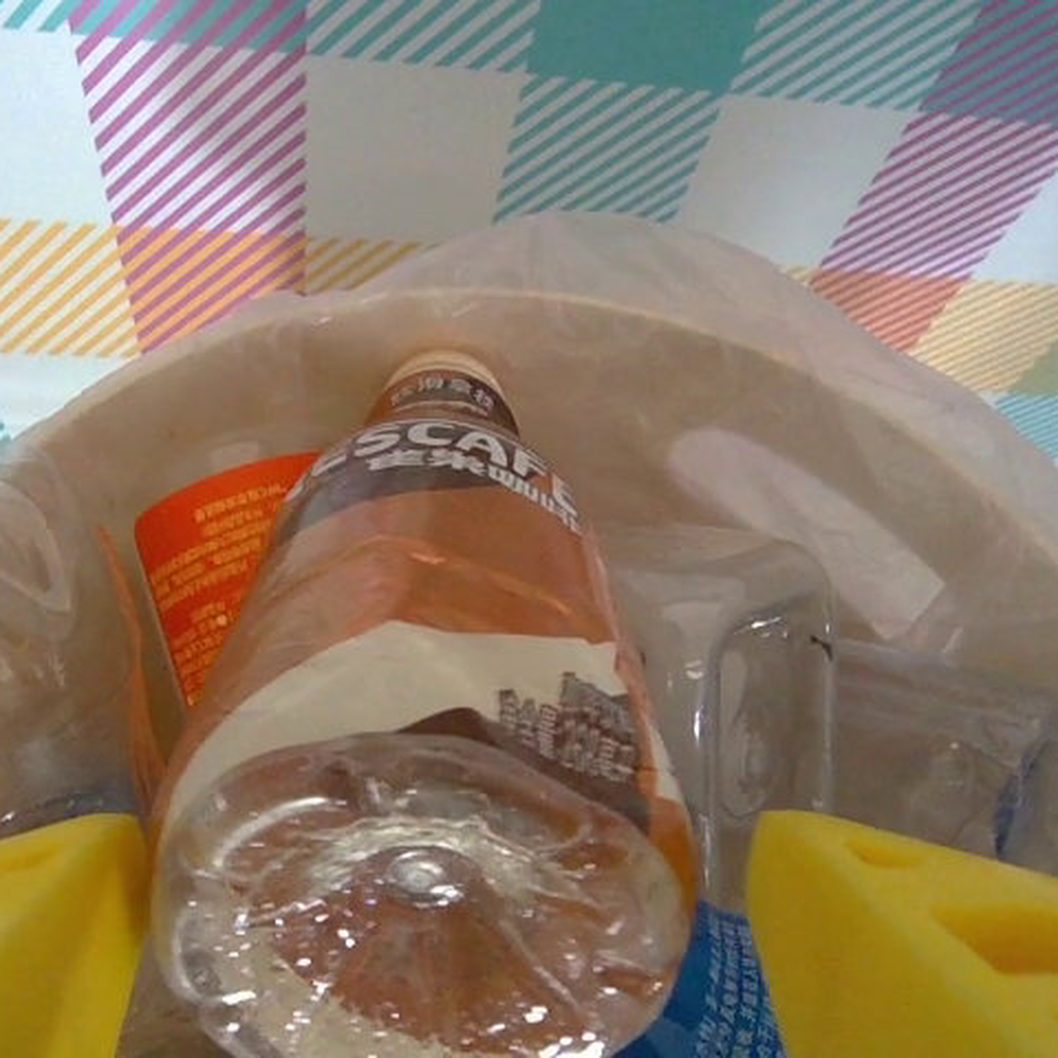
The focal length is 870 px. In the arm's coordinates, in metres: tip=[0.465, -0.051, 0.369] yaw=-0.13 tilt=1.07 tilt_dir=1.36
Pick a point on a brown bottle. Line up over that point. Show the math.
Brown bottle: pixel (424, 838)
Spot straight below the gripper: (446, 859)
Offset right in the image ≈ -0.004 m
Offset up in the image ≈ -0.002 m
Image right, in the arm's axes = (cos(yaw), sin(yaw)) = (cos(-0.13), sin(-0.13)) = (0.992, -0.130)
Image up, in the arm's axes = (-sin(yaw), cos(yaw)) = (0.130, 0.992)
Move = offset right × image right + offset up × image up = -0.004 × (0.992, -0.130) + (-0.002) × (0.130, 0.992) = (-0.004, -0.001) m
New position = tip + move = (0.465, -0.051) + (-0.004, -0.001) = (0.461, -0.052) m
Distance to move = √((-0.004)² + (-0.001)²) = 0.004 m
Lined up before moving (within 0.02 m)? 0.004 < 0.02, so yes
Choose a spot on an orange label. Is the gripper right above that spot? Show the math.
Orange label: pixel (199, 538)
Spot straight below the gripper: (446, 859)
Offset right in the image ≈ -0.041 m
Offset up in the image ≈ 0.077 m
Image right, in the arm's axes = (cos(yaw), sin(yaw)) = (cos(-0.13), sin(-0.13)) = (0.992, -0.130)
Image up, in the arm's axes = (-sin(yaw), cos(yaw)) = (0.130, 0.992)
Move = offset right × image right + offset up × image up = -0.041 × (0.992, -0.130) + 0.077 × (0.130, 0.992) = (-0.031, 0.082) m
New position = tip + move = (0.465, -0.051) + (-0.031, 0.082) = (0.434, 0.031) m
Distance to move = √((-0.031)² + 0.082²) = 0.088 m
Lined up (within 0.02 m)? 0.088 ≥ 0.02, so no
